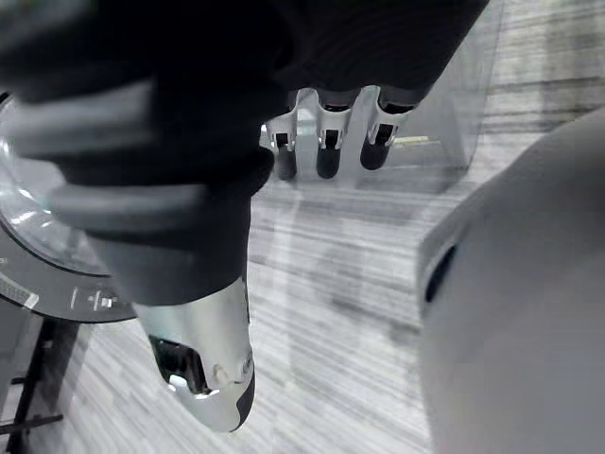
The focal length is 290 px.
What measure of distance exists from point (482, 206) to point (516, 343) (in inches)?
3.15

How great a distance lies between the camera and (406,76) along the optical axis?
73mm

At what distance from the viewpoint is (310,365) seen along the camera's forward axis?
0.70 m

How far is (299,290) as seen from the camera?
763 millimetres

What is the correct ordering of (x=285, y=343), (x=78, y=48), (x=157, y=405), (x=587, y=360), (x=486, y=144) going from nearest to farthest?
(x=78, y=48), (x=587, y=360), (x=486, y=144), (x=285, y=343), (x=157, y=405)

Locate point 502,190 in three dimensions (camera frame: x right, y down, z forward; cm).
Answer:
(11.8, -2.7, 16.3)

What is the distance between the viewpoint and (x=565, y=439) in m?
0.12

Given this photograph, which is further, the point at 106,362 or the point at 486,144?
the point at 106,362

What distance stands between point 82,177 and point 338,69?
0.06 meters

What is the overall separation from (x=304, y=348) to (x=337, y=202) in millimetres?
382

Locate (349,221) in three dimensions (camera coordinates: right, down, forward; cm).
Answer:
(13.6, -4.0, 72.3)

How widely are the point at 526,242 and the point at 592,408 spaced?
71 millimetres

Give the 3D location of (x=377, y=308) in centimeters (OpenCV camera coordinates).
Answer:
(18.2, 15.8, 63.4)

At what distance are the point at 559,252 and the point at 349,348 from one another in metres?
0.60

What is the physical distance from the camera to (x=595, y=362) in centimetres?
11.7

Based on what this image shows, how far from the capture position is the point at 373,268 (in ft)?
2.16

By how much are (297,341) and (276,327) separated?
2.99 inches

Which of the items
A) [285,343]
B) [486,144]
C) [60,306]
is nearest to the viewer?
[60,306]

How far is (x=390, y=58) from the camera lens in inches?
2.57

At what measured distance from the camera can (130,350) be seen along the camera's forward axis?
105.6 centimetres

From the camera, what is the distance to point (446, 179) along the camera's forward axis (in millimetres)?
608

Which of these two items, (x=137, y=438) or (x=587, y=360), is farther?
(x=137, y=438)
